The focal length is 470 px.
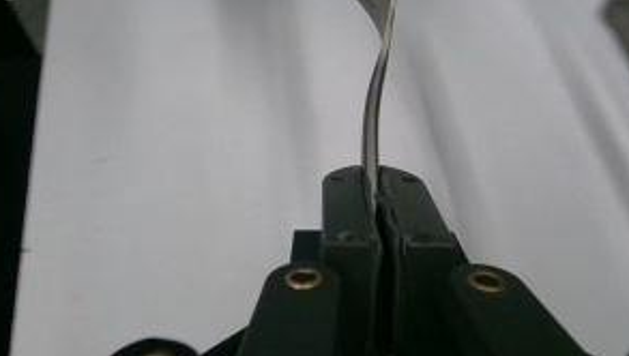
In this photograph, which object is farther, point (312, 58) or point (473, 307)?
point (312, 58)

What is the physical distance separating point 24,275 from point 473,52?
0.206 meters

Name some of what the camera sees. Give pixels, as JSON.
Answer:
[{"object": "fork", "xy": [381, 9]}]

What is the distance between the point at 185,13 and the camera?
0.229 metres

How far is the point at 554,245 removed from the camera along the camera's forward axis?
169 millimetres

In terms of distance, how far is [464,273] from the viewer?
0.071 meters

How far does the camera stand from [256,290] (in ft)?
0.558

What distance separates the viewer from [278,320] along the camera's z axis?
0.200ft

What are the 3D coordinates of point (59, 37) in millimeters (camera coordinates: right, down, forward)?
(-125, -69, 228)

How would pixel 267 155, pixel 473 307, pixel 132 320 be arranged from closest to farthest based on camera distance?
pixel 473 307
pixel 132 320
pixel 267 155

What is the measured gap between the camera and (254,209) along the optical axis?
0.601 feet

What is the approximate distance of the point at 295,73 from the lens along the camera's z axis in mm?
209

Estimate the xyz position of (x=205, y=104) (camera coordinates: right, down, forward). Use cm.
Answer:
(-4.8, -3.3, 20.6)

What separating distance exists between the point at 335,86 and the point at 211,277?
0.096 m

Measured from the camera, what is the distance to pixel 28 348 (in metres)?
0.166

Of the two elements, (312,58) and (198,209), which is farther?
(312,58)

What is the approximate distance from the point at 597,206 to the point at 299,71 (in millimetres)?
133

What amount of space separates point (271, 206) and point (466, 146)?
0.270 ft
